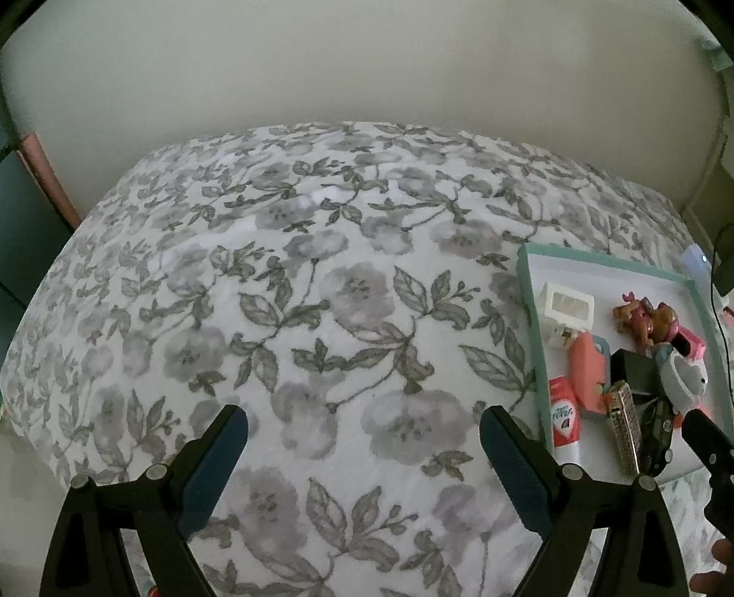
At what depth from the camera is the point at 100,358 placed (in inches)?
10.01

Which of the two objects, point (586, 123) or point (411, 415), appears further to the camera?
point (586, 123)

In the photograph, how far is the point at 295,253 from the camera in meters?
0.314

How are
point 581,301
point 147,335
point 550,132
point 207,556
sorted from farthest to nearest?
point 550,132
point 147,335
point 581,301
point 207,556

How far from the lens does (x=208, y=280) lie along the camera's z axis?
302 mm

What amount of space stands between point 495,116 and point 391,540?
62.4 centimetres

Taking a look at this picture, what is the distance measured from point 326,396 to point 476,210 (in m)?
0.264

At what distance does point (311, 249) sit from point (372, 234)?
0.217 feet

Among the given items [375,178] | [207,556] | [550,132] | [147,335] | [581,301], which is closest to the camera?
[207,556]

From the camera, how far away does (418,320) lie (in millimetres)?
258

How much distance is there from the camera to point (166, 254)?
33.6cm

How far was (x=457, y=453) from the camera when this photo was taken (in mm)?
192

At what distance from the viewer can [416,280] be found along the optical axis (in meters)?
0.282

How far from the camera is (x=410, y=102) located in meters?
0.479

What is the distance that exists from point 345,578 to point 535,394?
20.1 cm

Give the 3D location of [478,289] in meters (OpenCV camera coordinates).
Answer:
(0.104, -0.010, 0.273)

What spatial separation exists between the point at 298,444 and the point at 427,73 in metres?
0.580

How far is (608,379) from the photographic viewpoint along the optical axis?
0.186m

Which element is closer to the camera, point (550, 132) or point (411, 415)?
point (411, 415)

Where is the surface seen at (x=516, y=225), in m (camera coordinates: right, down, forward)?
(0.173, -0.088, 0.318)

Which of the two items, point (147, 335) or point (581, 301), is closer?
point (581, 301)

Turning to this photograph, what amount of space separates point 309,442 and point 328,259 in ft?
0.582

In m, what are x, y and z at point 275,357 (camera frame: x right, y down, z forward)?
(-0.077, 0.049, 0.246)
